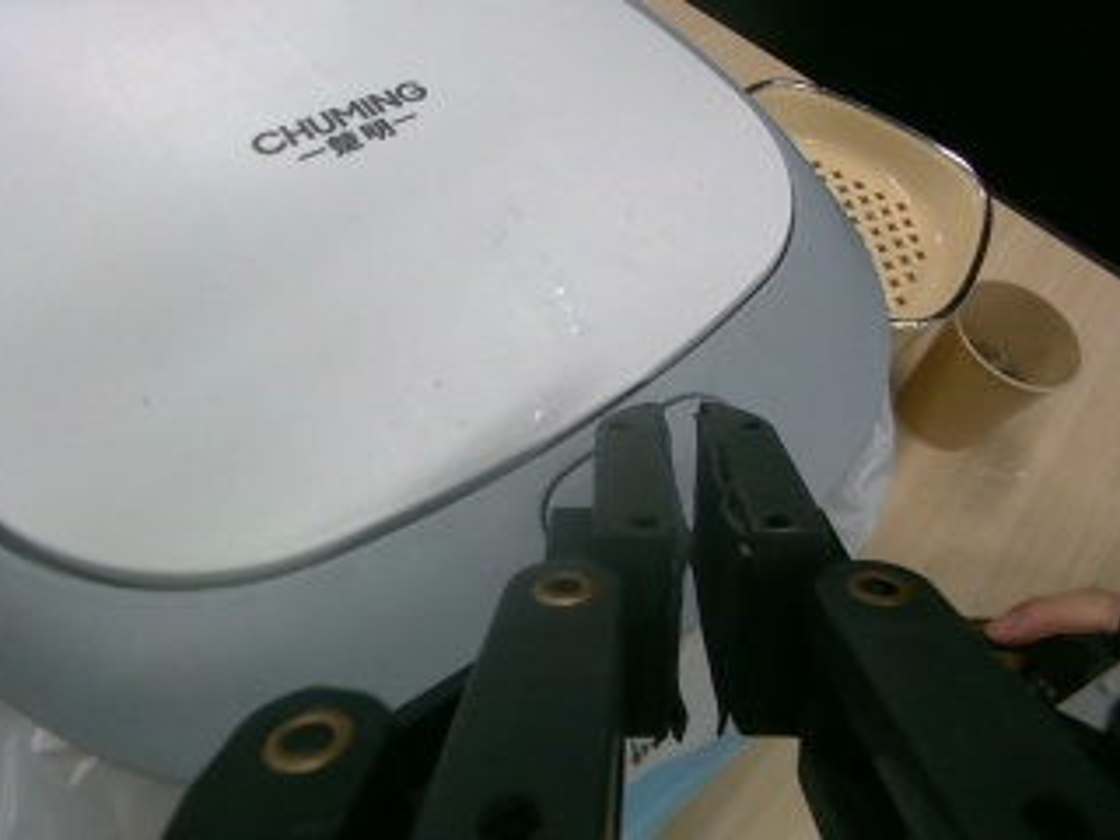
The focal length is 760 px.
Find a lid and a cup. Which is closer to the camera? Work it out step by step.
Lid: pixel (292, 243), depth ≈ 13.7 cm
Cup: pixel (974, 376), depth ≈ 39.2 cm
Comparison: 13.7 < 39.2
Closer to the camera: lid
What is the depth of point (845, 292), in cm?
15.2
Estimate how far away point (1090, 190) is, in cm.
115.9
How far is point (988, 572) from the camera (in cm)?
41.1
